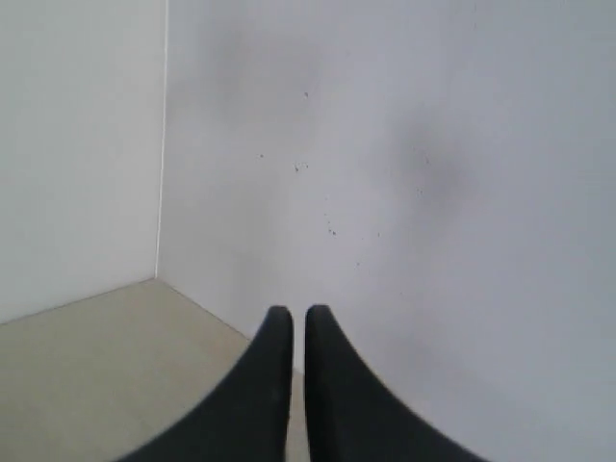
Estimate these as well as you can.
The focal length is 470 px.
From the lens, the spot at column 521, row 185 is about 64.4 centimetres away.
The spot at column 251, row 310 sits 104.7 centimetres from the camera.
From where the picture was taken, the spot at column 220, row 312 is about 111.9 centimetres away.
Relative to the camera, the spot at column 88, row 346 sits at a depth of 98.6 centimetres.
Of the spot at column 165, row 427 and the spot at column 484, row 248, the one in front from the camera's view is the spot at column 484, row 248.
